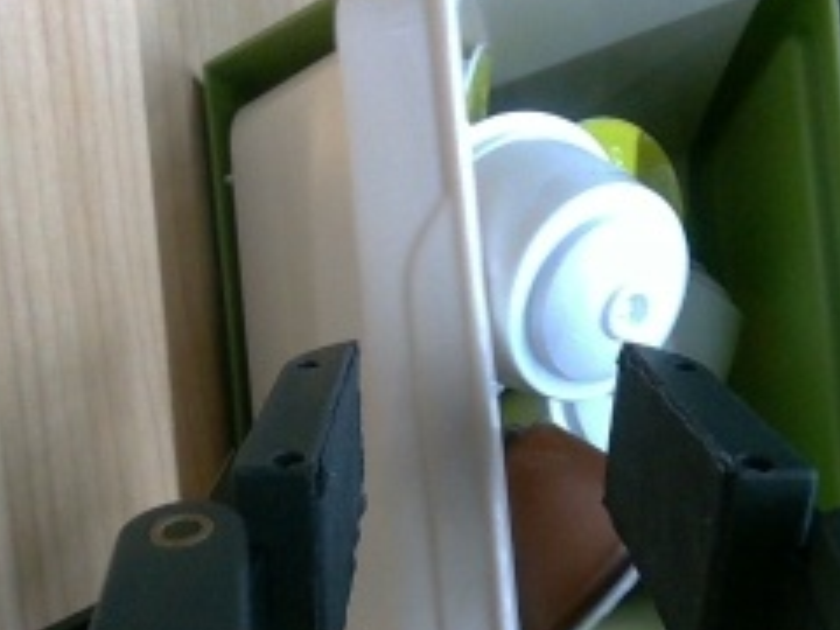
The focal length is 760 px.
Pushed sideways the short way to the frame's border, which border does the green box at (775, 232) hit, left or right?
Answer:
Right.
Would turning the camera left swing it away from or toward the white cup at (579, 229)?
Answer:
Away from.
